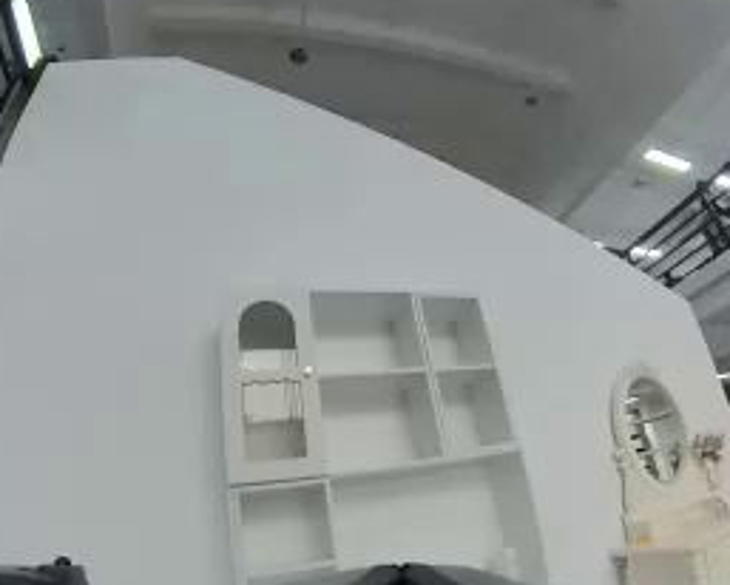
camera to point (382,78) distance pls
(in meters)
5.296 m
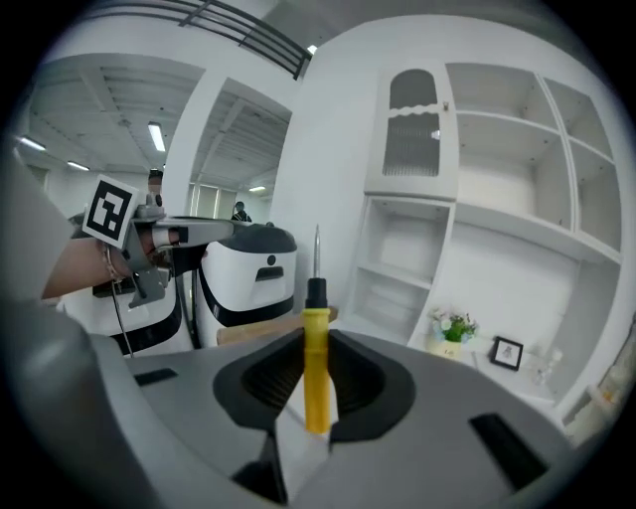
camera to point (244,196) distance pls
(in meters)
5.523 m
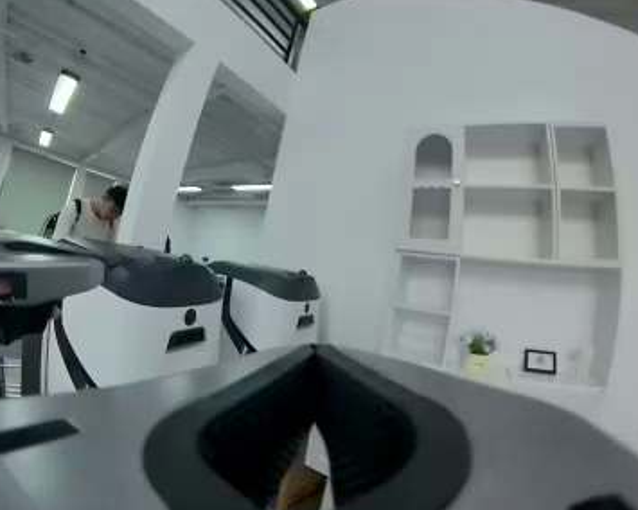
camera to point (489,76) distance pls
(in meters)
1.282 m
